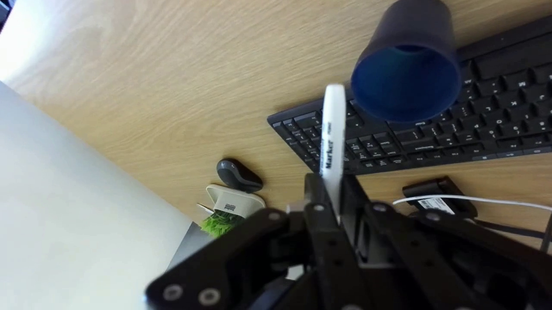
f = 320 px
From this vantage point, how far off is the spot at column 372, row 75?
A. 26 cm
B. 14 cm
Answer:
A. 26 cm
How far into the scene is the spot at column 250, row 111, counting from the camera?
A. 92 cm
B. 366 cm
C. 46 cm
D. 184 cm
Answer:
C. 46 cm
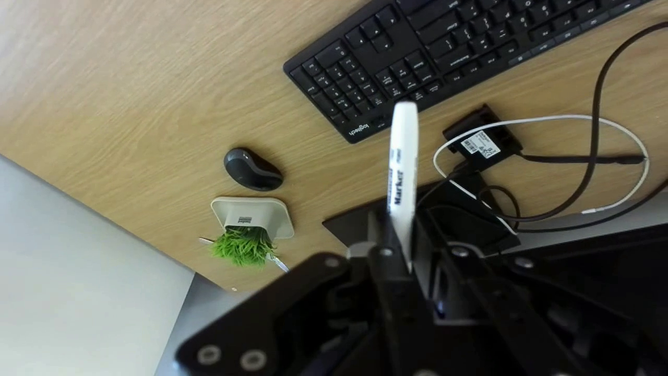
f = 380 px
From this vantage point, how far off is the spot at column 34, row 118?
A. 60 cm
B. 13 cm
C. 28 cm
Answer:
A. 60 cm
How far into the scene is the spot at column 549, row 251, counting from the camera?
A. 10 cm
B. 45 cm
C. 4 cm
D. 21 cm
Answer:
B. 45 cm
